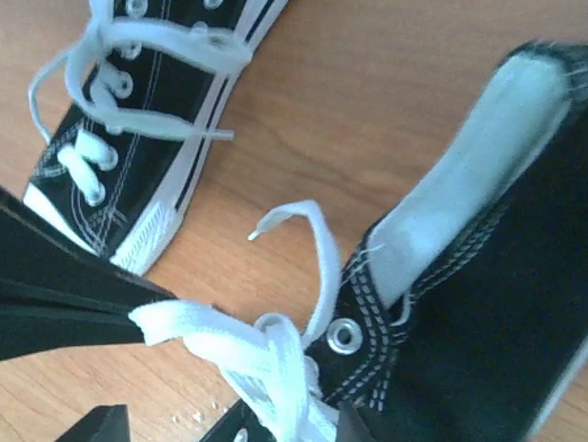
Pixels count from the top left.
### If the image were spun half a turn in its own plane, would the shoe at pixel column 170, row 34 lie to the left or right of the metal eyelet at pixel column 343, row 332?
Right.

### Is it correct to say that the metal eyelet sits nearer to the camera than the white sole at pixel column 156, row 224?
Yes.

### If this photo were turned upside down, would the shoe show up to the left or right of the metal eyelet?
Right.

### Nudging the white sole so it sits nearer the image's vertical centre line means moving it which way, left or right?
Right.

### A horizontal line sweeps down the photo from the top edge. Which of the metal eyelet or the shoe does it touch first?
The shoe.

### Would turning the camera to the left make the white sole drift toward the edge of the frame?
No.

